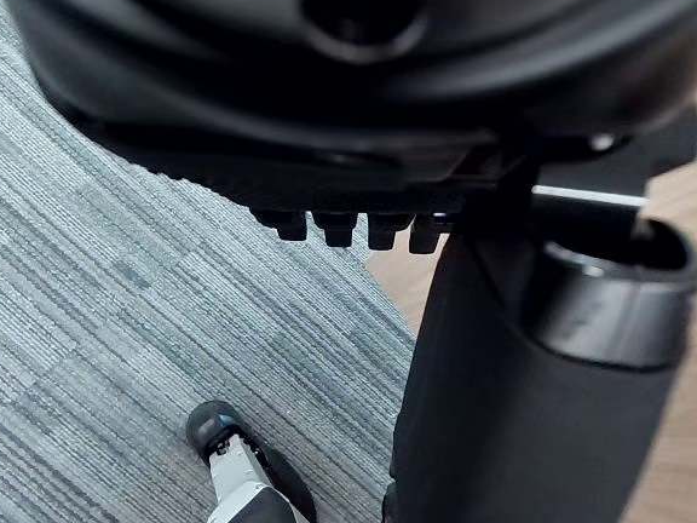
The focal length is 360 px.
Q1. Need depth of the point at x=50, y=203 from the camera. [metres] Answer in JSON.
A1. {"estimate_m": 0.472}

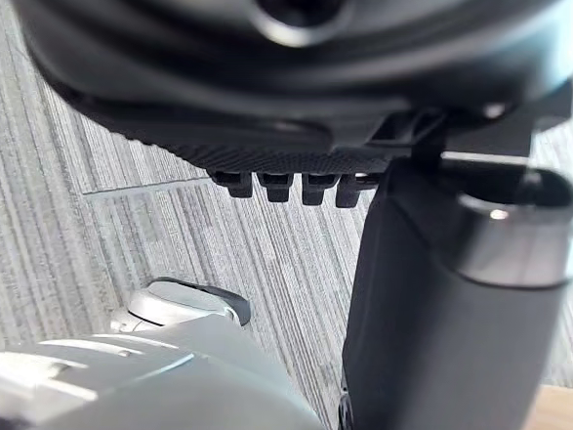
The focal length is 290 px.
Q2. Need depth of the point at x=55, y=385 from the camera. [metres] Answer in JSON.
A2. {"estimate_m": 0.102}

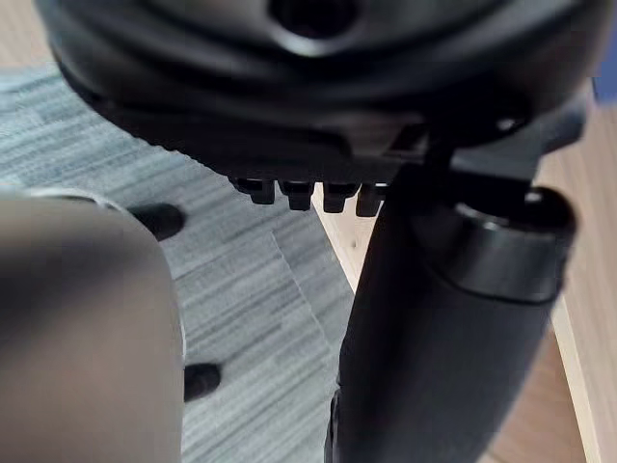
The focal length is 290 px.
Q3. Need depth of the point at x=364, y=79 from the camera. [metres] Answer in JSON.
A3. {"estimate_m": 0.042}

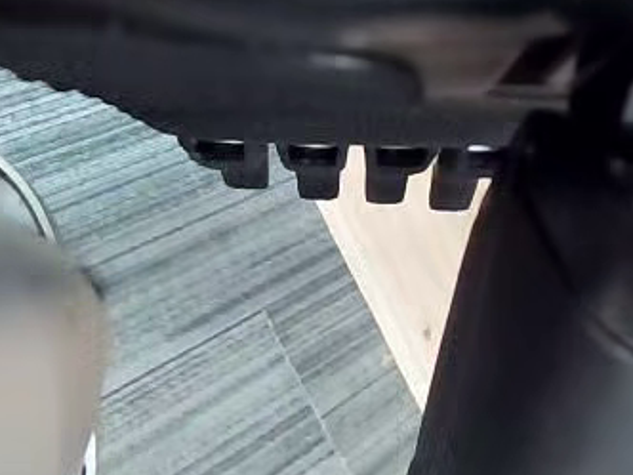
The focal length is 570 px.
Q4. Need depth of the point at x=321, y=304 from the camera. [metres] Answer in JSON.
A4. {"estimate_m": 0.645}

